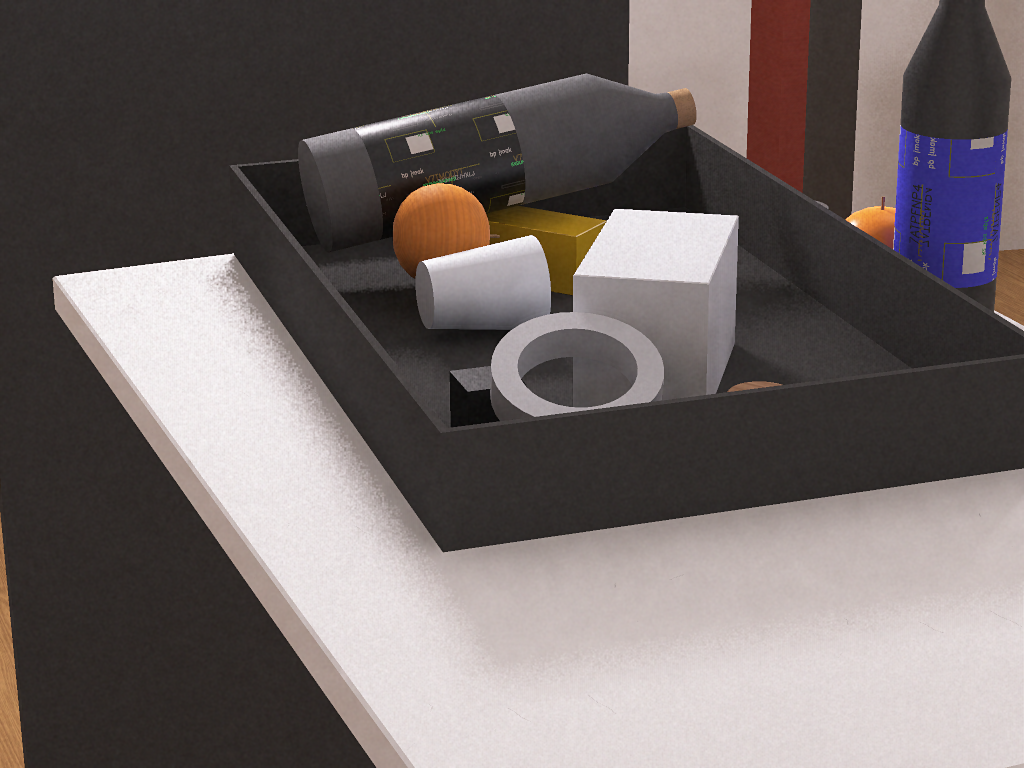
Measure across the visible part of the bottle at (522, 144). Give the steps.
Real span ≈ 31.7 cm
Edge pixels: (305, 198), (694, 103)
Span in pixels = √((694 - 305)² + (198 - 103)²) = 400 px
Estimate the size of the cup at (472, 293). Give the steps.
Real span ≈ 9.8 cm
Edge pixels: (418, 306), (549, 275)
Span in pixels = √((549 - 418)² + (306 - 275)²) = 135 px
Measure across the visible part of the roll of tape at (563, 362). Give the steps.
Real span ≈ 10.8 cm
Edge pixels: (491, 372), (657, 350)
Span in pixels = √((657 - 491)² + (372 - 350)²) = 167 px
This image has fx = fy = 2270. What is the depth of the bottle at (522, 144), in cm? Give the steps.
Depth = focal length × real span / span in pixels = 2270 × 31.7 / 400 = 179.9 cm
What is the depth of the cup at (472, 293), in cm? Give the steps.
Depth = focal length × real span / span in pixels = 2270 × 9.8 / 135 = 164.8 cm
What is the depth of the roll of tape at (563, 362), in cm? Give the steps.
Depth = focal length × real span / span in pixels = 2270 × 10.8 / 167 = 146.8 cm
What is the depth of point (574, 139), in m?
1.74
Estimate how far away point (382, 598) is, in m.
1.26
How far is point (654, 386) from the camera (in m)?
1.42
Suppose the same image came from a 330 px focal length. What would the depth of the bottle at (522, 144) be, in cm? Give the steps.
Depth = focal length × real span / span in pixels = 330 × 31.7 / 400 = 26.2 cm
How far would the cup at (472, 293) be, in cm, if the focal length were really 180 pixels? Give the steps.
Depth = focal length × real span / span in pixels = 180 × 9.8 / 135 = 13.1 cm
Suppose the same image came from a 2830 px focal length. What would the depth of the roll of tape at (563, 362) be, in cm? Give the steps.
Depth = focal length × real span / span in pixels = 2830 × 10.8 / 167 = 183.0 cm
